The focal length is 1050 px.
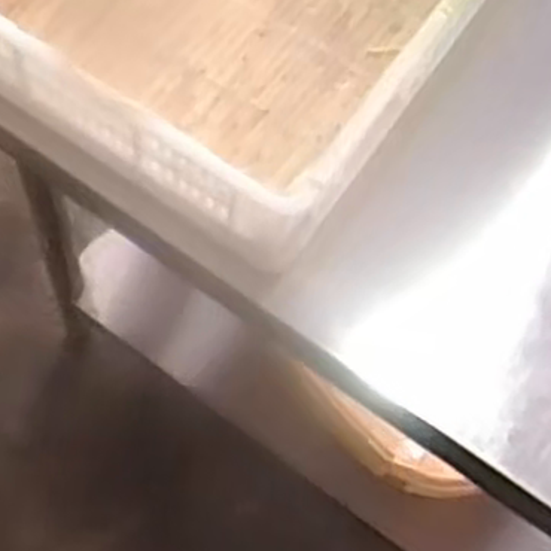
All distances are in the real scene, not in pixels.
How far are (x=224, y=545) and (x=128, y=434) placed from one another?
216 mm

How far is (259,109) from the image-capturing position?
35.67 inches

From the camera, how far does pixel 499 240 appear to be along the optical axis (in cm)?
132.5

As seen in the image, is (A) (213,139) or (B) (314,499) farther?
(B) (314,499)

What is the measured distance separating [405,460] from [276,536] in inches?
19.33

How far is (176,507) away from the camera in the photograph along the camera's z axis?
163.4cm

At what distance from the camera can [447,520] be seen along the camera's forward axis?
5.048 feet

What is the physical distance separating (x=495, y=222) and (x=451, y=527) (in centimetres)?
45.8

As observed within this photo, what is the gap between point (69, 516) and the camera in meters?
1.59

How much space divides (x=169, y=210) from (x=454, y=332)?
619 millimetres

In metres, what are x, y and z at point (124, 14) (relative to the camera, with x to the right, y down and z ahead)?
(-0.137, -0.239, 0.936)

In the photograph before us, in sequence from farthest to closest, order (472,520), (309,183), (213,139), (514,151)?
1. (472,520)
2. (514,151)
3. (213,139)
4. (309,183)

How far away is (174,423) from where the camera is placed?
1.63 metres

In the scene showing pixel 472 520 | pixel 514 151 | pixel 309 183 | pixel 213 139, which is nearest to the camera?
pixel 309 183

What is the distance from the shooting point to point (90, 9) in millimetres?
934

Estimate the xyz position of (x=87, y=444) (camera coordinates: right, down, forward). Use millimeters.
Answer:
(-287, 254, 1613)

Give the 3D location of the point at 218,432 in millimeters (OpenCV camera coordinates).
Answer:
(-90, 235, 1633)

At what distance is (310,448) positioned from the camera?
5.420 ft

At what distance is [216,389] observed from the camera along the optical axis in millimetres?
1718

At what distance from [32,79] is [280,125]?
21.5 cm

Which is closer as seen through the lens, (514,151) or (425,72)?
(425,72)

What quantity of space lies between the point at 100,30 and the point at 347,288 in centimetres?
67.3
